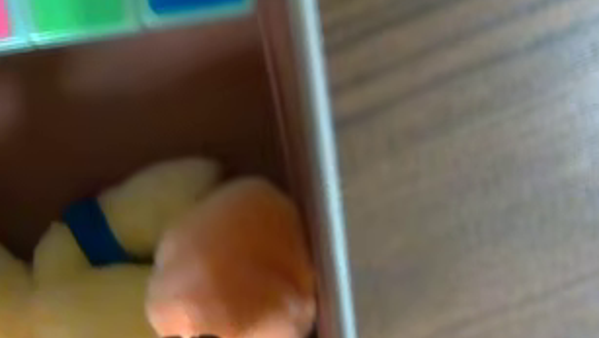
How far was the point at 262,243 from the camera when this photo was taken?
0.400ft

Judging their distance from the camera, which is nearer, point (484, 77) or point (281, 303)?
point (281, 303)

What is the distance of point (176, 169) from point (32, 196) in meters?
0.04

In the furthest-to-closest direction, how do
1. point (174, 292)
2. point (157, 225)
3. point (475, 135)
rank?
point (475, 135) > point (157, 225) > point (174, 292)

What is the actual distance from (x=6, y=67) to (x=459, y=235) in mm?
129

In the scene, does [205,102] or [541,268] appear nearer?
[205,102]

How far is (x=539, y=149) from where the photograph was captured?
176 millimetres

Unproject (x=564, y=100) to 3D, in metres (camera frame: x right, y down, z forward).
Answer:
(0.066, -0.018, 0.173)

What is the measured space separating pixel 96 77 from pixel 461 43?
0.303 feet

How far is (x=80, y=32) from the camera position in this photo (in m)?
0.10

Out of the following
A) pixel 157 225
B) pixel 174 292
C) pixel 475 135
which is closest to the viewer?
pixel 174 292

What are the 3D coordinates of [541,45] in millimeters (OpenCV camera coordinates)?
(59, -31, 168)

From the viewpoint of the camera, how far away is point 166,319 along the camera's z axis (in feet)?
0.37

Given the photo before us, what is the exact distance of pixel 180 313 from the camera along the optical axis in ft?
0.36

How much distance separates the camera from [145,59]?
6.17 inches

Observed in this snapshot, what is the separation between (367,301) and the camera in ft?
0.61

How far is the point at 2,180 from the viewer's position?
0.530ft

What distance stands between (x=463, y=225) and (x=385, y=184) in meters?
0.03

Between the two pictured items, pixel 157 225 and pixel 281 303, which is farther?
pixel 157 225

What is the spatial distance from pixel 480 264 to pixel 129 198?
0.322 ft

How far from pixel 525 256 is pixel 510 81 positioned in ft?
0.16

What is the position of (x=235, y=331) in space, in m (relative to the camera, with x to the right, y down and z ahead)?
(-0.012, 0.029, 0.114)

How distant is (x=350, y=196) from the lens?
0.17 m
